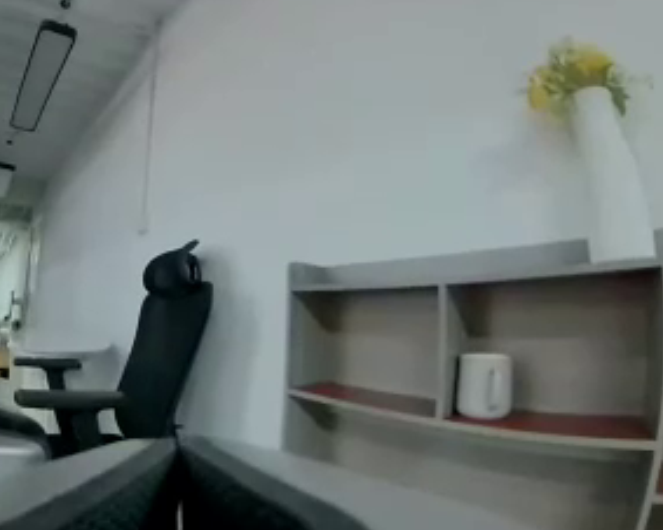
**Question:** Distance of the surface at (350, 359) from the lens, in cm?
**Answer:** About 80.1 centimeters.

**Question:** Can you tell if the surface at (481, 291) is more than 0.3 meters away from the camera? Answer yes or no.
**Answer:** Yes.

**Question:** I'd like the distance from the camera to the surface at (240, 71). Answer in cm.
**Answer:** About 116.7 centimeters.

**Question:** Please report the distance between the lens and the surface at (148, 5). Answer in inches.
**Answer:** About 60.7 inches.

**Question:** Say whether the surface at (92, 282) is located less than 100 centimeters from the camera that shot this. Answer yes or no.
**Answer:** No.

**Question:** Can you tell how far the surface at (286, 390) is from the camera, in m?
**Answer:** About 0.720 meters.

